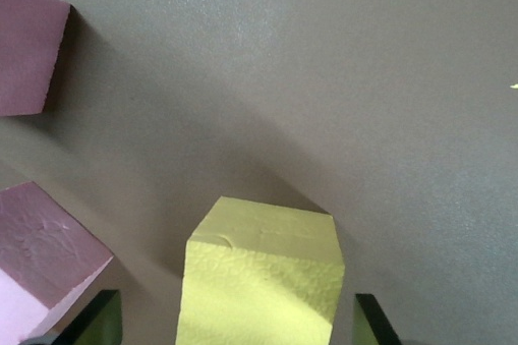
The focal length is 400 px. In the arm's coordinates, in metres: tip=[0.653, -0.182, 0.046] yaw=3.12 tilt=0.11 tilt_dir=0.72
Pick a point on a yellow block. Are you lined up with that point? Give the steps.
Yellow block: at (263, 282)
Going straight down, the gripper lands at: (237, 314)
Error right in the picture ≈ 0.012 m
Error up in the picture ≈ 0.021 m
Picture right, in the arm's axes = (cos(yaw), sin(yaw)) = (cos(3.12), sin(3.12)) = (-1.000, 0.022)
Picture up, in the arm's axes = (-sin(yaw), cos(yaw)) = (-0.022, -1.000)
Move = error right × picture right + error up × picture up = 0.012 × (-1.000, 0.022) + 0.021 × (-0.022, -1.000) = (-0.012, -0.021) m
Target = tip + move = (0.653, -0.182) + (-0.012, -0.021) = (0.641, -0.203) m
Distance to move = √((-0.012)² + (-0.021)²) = 0.024 m
Lined up (within 0.02 m)? 0.024 ≥ 0.02, so no
